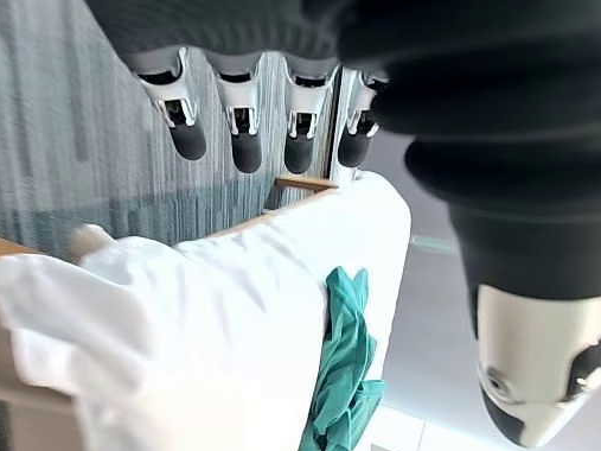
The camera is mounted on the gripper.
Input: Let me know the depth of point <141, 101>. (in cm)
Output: approximately 89.5 cm
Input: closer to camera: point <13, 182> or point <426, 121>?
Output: point <426, 121>
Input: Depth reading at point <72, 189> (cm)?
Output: approximately 77.9 cm
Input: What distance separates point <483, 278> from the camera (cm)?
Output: approximately 8.9 cm
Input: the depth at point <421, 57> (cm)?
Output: approximately 6.2 cm
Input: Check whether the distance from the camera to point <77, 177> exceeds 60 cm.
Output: yes
